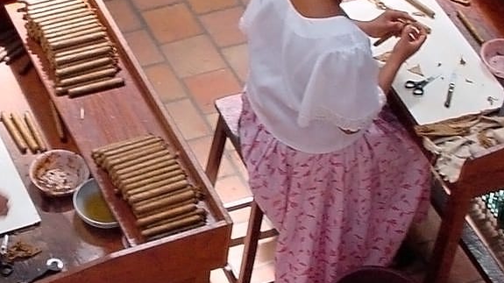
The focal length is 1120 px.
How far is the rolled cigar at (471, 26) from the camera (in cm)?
380.5
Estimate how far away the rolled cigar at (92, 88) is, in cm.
341.0
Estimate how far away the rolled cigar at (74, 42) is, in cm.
346.3
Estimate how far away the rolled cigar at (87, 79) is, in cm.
342.2
